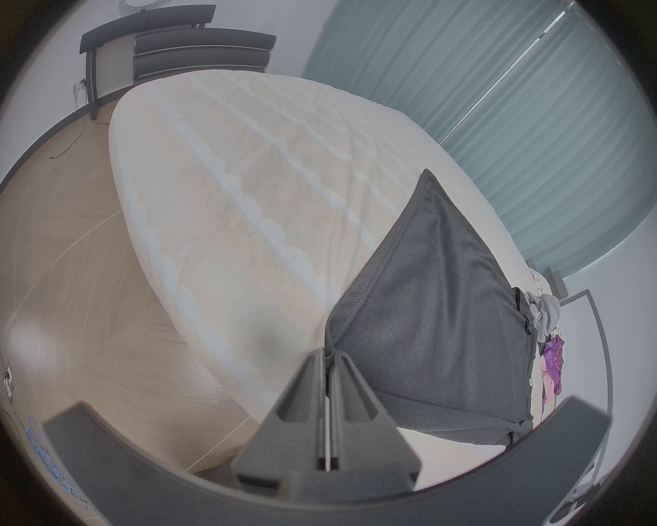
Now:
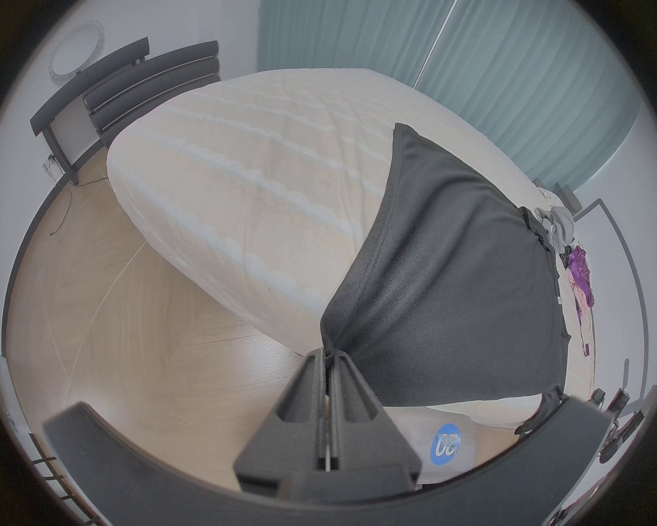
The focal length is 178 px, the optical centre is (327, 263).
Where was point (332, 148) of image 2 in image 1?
[339, 179]
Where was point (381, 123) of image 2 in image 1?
[401, 168]
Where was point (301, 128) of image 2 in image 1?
[312, 146]
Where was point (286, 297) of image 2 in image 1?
[215, 359]
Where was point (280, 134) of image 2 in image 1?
[286, 144]
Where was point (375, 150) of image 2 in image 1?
[386, 196]
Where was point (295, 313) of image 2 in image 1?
[223, 381]
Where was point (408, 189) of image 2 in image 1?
[411, 255]
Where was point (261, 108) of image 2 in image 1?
[280, 111]
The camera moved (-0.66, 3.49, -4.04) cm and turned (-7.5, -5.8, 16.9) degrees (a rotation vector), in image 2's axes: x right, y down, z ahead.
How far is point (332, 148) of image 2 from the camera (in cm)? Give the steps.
Match in image 1: (339, 179)
Lens distortion: too large to triangulate
Depth ≈ 21.5 cm
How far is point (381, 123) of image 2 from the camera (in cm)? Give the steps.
Match in image 1: (401, 168)
Lens distortion: too large to triangulate
Depth ≈ 29.7 cm
